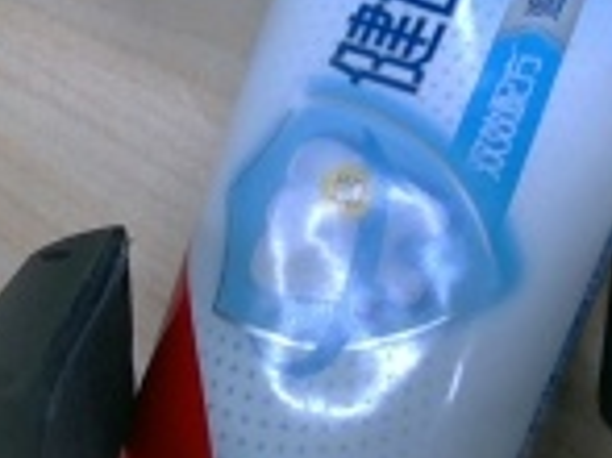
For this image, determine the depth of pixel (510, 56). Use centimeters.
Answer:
I'd say 9.6 cm.
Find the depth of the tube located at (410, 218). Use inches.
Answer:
It's roughly 3.6 in from the lens.
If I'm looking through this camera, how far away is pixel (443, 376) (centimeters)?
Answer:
Around 8.9 cm.
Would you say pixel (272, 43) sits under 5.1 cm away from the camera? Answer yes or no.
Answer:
no
